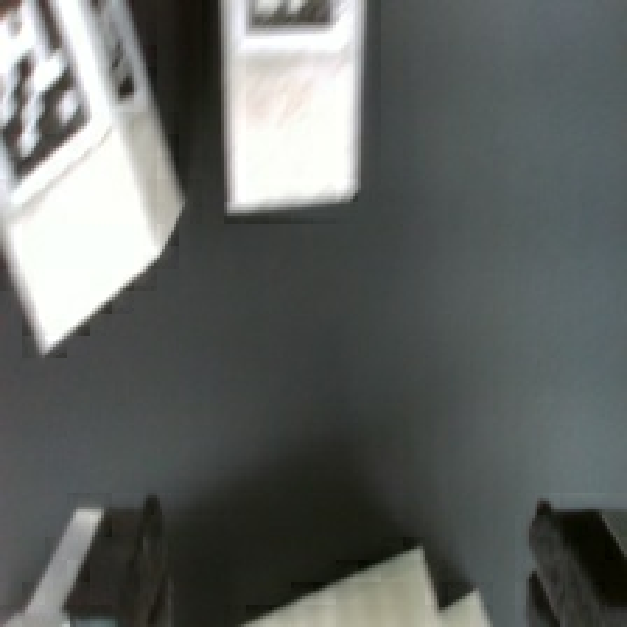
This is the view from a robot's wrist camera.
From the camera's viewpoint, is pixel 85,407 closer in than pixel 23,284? No
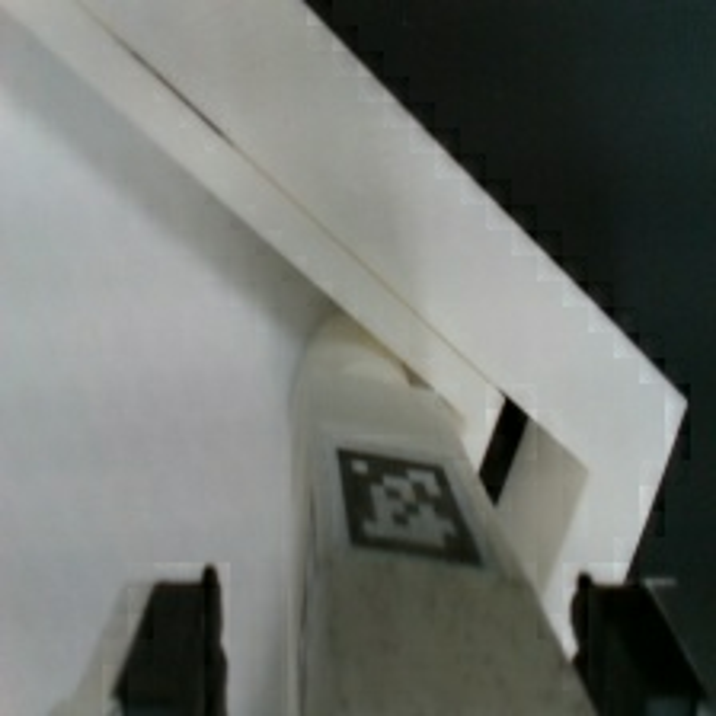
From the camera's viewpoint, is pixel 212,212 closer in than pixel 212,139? No
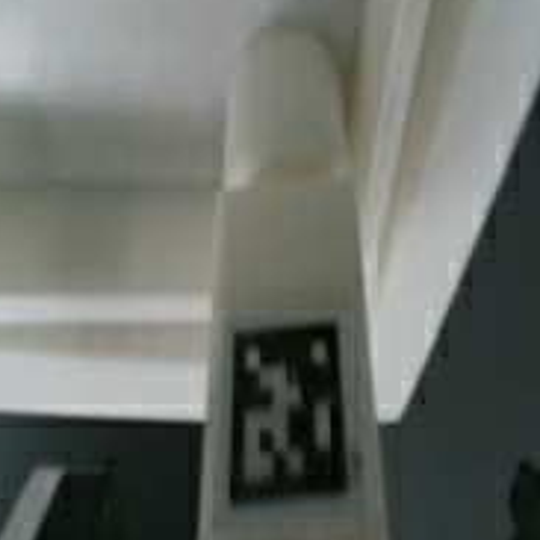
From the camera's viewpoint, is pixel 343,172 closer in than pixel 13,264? Yes
